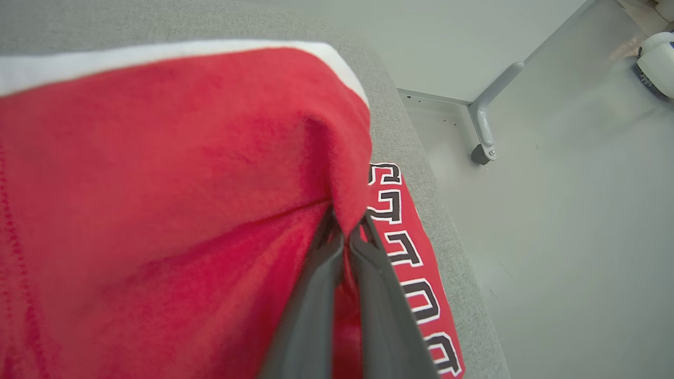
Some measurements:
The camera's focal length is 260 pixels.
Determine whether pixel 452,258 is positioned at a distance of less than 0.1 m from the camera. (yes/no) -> no
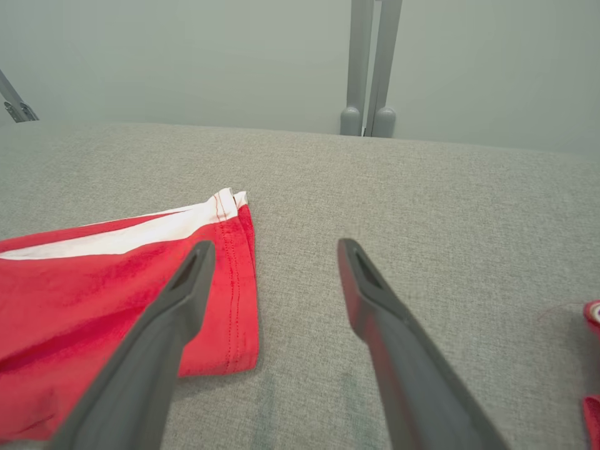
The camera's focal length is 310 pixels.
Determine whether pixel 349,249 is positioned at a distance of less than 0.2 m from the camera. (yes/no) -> yes
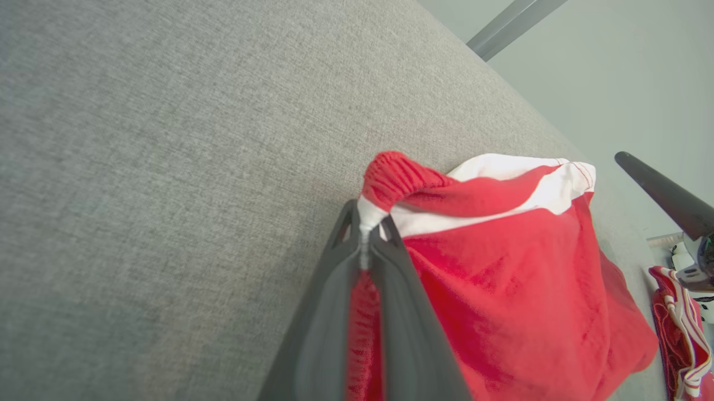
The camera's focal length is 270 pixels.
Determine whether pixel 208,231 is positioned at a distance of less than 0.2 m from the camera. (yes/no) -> yes
